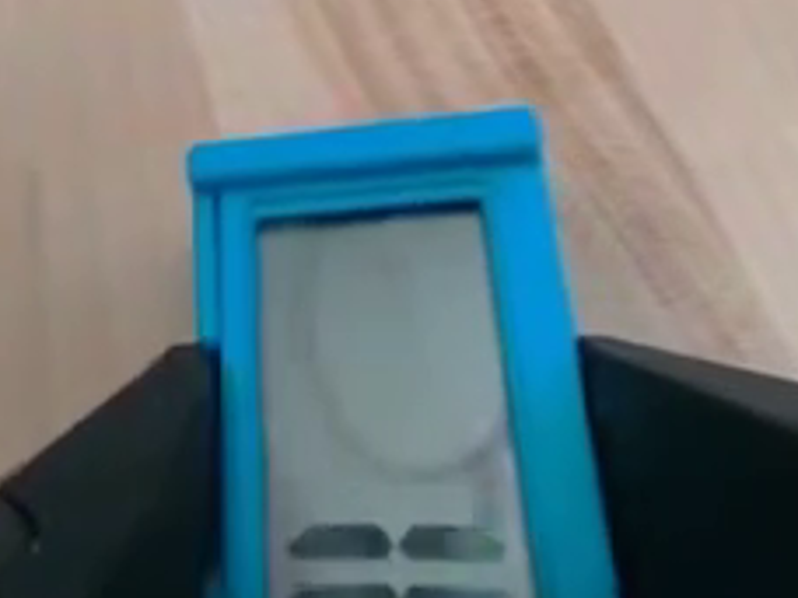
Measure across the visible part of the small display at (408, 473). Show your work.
True span ≈ 2.1 cm
Opposite edges: (269, 481), (517, 468)
Span in the image = √((517 - 269)² + (481 - 468)²) = 248 px
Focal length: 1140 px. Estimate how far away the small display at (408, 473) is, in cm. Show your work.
Depth = focal length · true span / span in the image = 1140 · 2.1 / 248 = 9.7 cm
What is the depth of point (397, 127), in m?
0.11
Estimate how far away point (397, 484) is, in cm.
9.7
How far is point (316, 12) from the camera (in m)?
0.14
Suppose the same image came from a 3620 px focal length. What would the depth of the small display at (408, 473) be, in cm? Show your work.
Depth = focal length · true span / span in the image = 3620 · 2.1 / 248 = 30.7 cm
